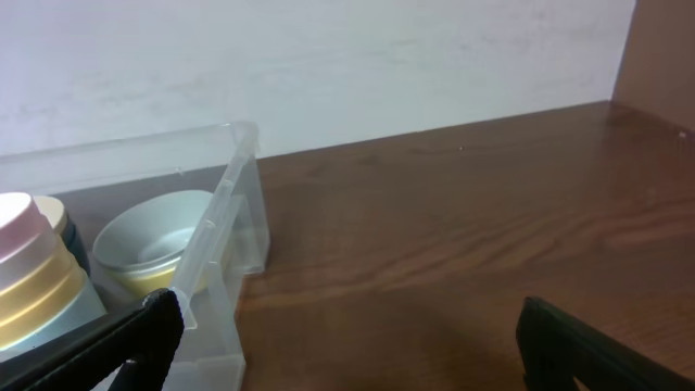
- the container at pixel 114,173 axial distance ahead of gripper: 11 in
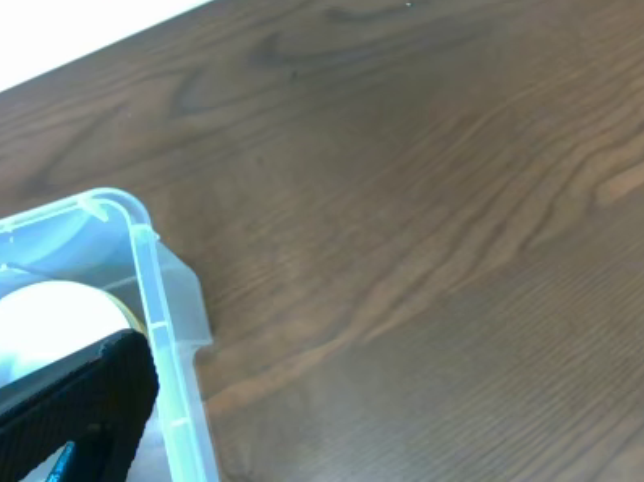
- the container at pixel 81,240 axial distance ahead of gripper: 8 in
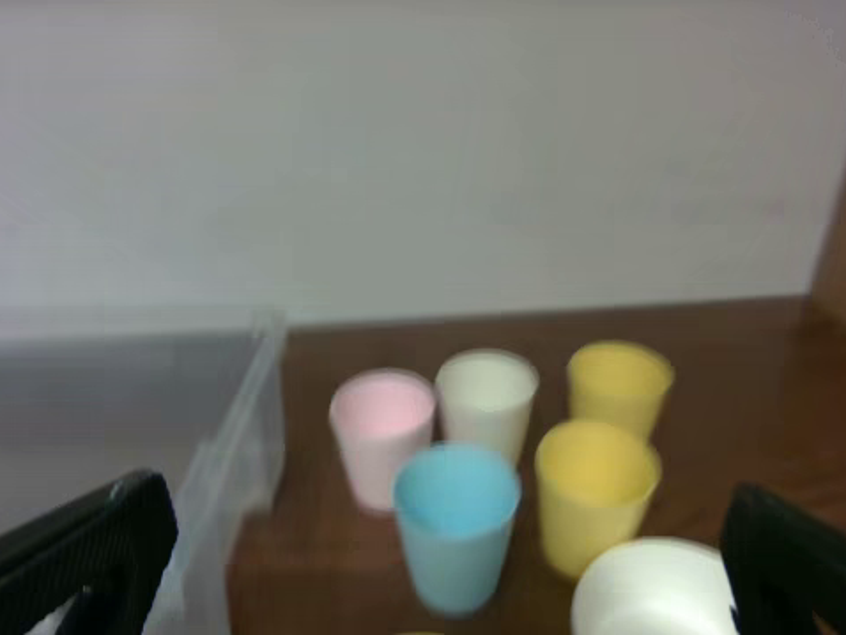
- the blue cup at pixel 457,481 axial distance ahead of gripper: 9 in
